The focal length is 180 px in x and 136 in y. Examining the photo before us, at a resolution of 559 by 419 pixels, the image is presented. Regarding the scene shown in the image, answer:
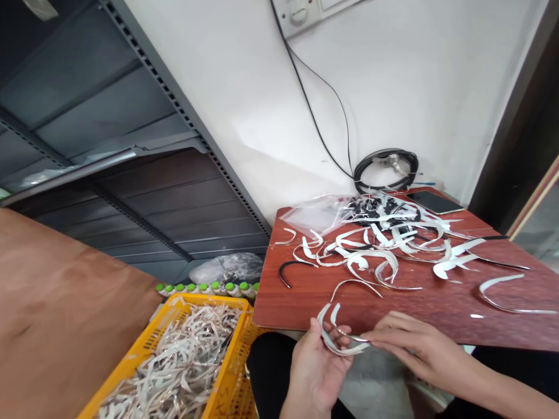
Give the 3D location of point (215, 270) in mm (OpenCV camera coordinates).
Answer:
(-396, 493, 1090)

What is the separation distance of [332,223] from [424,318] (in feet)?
1.227

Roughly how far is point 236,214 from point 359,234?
1.825 ft

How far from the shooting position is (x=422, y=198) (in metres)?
0.756

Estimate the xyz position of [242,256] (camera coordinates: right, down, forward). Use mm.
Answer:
(-237, 392, 1127)

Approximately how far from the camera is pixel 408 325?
0.888ft

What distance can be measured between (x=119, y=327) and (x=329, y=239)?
3.904ft

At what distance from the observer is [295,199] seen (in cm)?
85.7

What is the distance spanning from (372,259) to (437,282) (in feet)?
0.418

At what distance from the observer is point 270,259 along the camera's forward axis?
23.14 inches

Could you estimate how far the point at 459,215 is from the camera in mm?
566

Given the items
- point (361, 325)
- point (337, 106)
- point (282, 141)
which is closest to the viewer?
point (361, 325)

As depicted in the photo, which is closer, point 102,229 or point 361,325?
point 361,325

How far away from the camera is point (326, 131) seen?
0.607 meters

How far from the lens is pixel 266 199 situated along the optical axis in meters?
0.881

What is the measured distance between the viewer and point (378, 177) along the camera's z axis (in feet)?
2.374

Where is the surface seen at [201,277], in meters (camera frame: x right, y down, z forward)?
(-0.447, 0.512, 1.012)

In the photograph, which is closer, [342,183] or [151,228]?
[342,183]

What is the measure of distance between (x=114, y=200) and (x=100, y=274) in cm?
49.6

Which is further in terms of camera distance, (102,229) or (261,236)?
(102,229)

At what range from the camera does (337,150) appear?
2.138 feet

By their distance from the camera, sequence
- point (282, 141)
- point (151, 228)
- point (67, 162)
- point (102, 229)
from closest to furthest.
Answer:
point (282, 141) → point (67, 162) → point (151, 228) → point (102, 229)

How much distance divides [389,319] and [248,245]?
902mm
